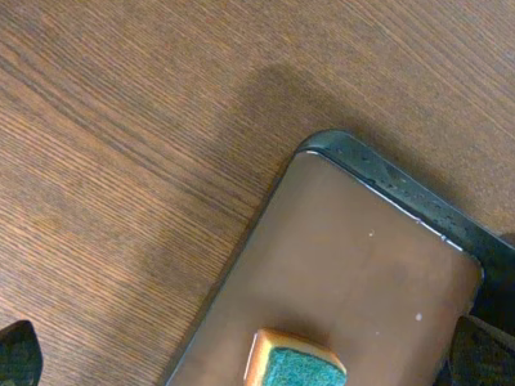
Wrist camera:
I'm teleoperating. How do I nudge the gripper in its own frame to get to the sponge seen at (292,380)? Right: 2.6 cm; down: 13.0 cm; forward: 9.8 cm
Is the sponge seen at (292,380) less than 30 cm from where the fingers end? Yes
